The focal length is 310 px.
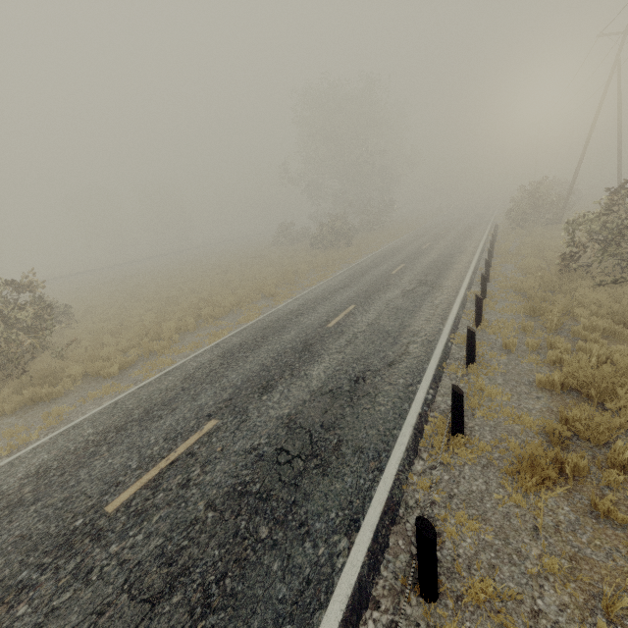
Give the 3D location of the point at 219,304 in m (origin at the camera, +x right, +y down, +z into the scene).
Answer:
(-4.69, -0.46, 15.54)

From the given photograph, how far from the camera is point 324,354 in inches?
343

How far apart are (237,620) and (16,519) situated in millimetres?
4139

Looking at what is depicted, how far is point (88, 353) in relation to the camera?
37.5ft

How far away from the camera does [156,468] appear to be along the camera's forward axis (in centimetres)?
545

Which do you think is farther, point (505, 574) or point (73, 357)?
point (73, 357)

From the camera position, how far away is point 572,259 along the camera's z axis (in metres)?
11.7

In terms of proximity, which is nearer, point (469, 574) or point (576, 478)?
point (469, 574)

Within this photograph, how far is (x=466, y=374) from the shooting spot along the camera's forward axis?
7309 mm

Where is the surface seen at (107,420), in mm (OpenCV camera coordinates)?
(-4774, 2461, 7258)

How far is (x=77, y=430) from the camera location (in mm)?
7105

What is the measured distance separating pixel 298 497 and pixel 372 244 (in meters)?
26.4

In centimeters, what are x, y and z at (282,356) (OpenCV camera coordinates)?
(-91, 122, 896)

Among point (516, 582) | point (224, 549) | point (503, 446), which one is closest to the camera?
point (516, 582)

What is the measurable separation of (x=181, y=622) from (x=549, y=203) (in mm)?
30541

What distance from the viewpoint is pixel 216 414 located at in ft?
22.1

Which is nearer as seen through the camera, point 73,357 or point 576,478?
point 576,478

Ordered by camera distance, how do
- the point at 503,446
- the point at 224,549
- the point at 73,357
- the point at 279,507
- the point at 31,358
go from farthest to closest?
the point at 31,358, the point at 73,357, the point at 503,446, the point at 279,507, the point at 224,549

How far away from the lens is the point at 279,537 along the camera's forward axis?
406 centimetres

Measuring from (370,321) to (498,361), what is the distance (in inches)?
159

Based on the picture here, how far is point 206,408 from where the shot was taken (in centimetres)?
701

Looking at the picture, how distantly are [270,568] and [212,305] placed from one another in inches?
508
